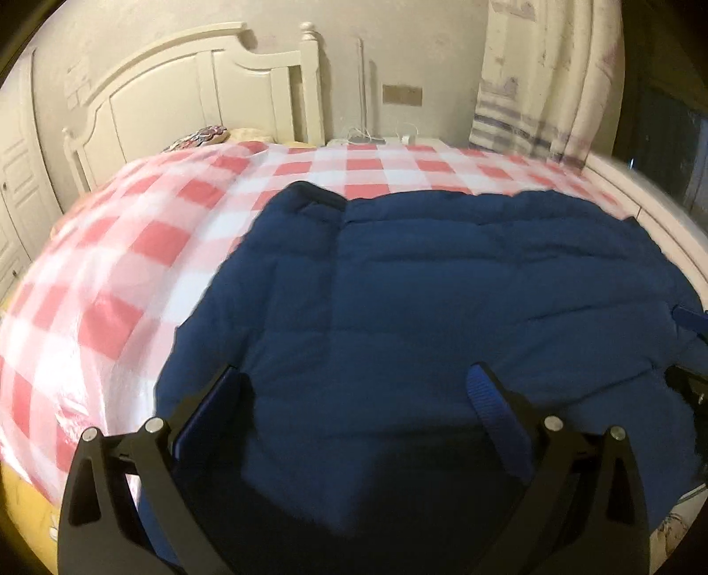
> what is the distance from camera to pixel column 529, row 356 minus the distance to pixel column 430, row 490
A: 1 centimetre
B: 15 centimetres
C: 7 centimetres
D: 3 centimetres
D: 3 centimetres
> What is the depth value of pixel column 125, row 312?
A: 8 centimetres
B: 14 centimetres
B: 14 centimetres
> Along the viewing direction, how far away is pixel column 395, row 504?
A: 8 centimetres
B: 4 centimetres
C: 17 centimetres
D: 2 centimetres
A: 8 centimetres
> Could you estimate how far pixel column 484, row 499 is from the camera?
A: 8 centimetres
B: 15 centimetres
A: 8 centimetres
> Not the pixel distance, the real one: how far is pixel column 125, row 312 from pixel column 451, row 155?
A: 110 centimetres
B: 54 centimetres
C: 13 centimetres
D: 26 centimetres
B: 54 centimetres
